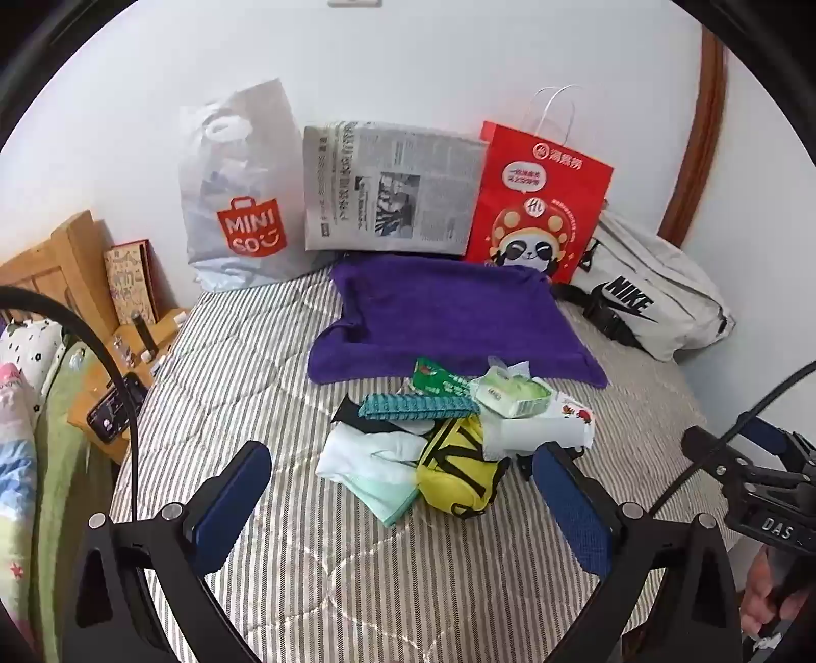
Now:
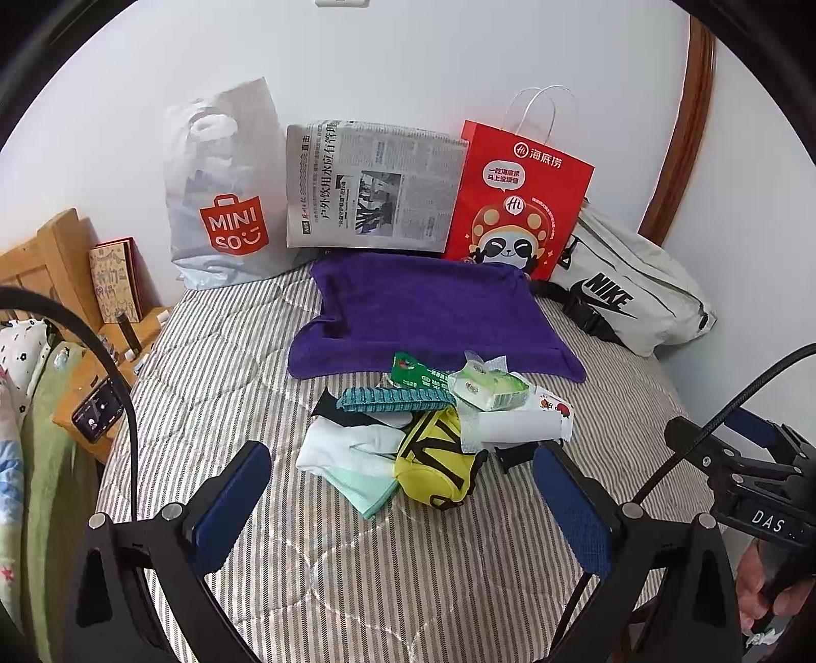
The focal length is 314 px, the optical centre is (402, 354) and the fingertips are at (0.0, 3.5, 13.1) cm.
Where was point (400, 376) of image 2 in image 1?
[422, 382]
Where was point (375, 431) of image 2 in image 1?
[397, 438]
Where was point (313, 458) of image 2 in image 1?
[334, 465]
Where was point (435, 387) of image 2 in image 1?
[458, 393]
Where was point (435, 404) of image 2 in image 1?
[459, 412]
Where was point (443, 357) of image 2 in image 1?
[465, 363]
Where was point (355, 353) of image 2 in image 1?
[376, 358]
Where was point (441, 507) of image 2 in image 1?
[462, 515]
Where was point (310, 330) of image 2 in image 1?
[330, 334]
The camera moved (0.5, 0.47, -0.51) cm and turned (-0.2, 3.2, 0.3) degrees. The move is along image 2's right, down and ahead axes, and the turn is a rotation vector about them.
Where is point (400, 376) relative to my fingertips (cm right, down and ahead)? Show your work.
Same point in image 1: (422, 382)
Lens distortion: small
Corrected for the turn = (422, 382) rotated by (0.2, -3.2, -0.3) degrees = (405, 381)
Shift in x = 405 - 400 = 5 px, too small to triangulate
Depth ≈ 33.1 cm
Right of the camera = (x - centre x) × depth / focal length = (400 - 402) × 33.1 / 314 = -0.2 cm
Down from the camera = (y - centre y) × depth / focal length = (376 - 354) × 33.1 / 314 = 2.3 cm
From the fingertips = (right, down, depth) - fingertips = (-0.2, 2.3, 33.1) - (0.0, 3.5, 13.1) = (-0.2, -1.2, 20.0) cm
Between the fingers? no
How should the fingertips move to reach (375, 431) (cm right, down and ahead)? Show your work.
Same point in image 1: (397, 438)
Lens distortion: small
Corrected for the turn = (397, 438) rotated by (0.2, -3.2, -0.3) degrees = (380, 437)
Shift in y = 437 - 431 = 6 px, too small to triangulate
Depth ≈ 27.8 cm
Right of the camera ≈ -2.5 cm
Down from the camera ≈ 7.0 cm
From the fingertips = (right, down, depth) - fingertips = (-2.5, 7.0, 27.8) - (0.0, 3.5, 13.1) = (-2.5, 3.5, 14.7) cm
Between the fingers? no
